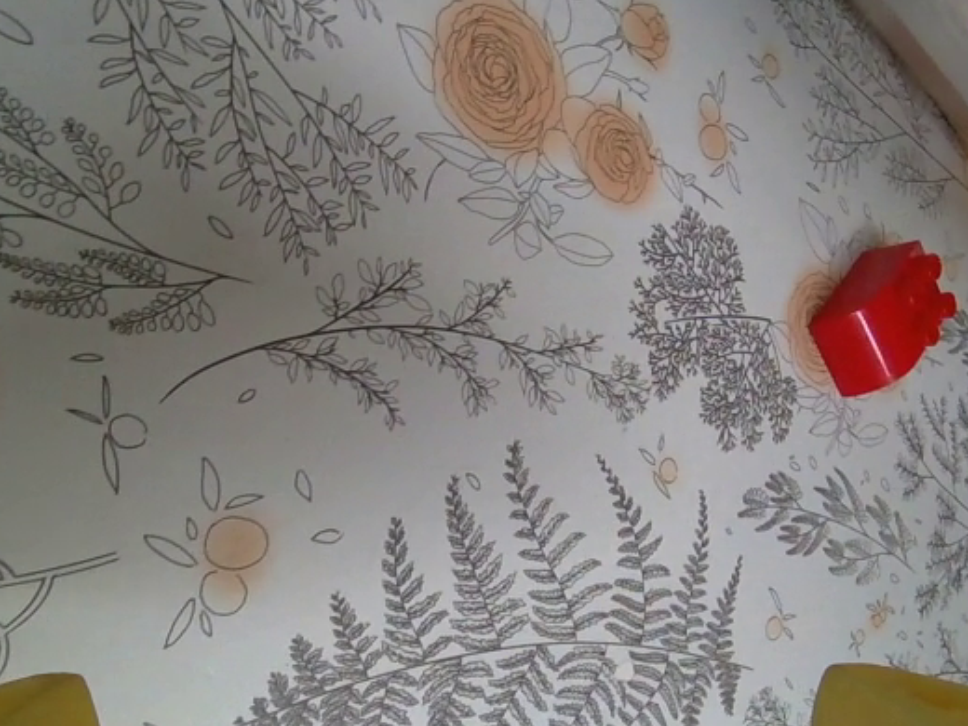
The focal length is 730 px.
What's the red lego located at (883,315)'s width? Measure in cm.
3.6 centimeters
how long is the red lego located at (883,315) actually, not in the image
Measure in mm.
53 millimeters
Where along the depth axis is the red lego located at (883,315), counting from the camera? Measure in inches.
9.3 inches
